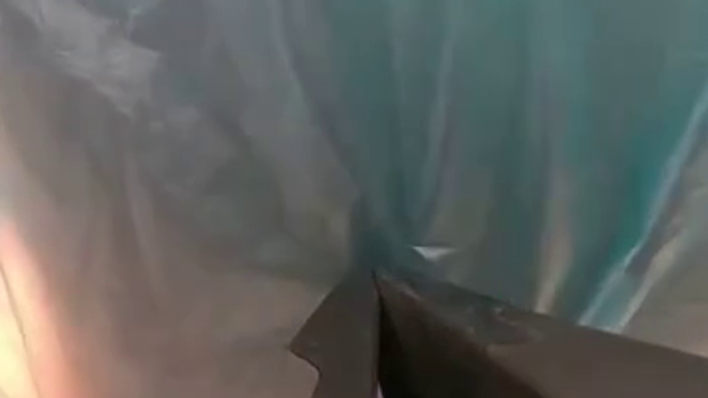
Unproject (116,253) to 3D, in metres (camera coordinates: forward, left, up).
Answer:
(0.117, 0.044, -0.010)

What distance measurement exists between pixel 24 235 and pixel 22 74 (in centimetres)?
3.0

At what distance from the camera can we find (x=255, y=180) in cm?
11.5

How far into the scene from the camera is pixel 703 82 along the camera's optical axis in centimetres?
11.2

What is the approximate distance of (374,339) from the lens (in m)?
0.079

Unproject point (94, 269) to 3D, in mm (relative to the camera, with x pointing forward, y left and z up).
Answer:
(118, 49, -13)

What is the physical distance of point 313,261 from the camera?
119 millimetres

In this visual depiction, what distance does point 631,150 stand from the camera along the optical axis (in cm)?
11.7

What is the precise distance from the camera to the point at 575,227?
121 millimetres

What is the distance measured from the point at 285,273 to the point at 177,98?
3.7 cm

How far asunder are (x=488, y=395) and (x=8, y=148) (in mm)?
92

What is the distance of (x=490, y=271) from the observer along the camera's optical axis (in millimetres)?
122

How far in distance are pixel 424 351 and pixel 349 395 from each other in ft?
0.047

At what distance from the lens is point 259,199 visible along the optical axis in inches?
4.56

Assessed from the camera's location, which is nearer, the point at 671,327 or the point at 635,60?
the point at 635,60

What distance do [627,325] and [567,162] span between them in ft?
0.122

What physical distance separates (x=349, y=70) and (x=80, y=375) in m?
0.079

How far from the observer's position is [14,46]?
105 millimetres

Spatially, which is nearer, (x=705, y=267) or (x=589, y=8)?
(x=589, y=8)

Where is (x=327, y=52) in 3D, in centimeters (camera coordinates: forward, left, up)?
(11.1, 0.5, 2.5)
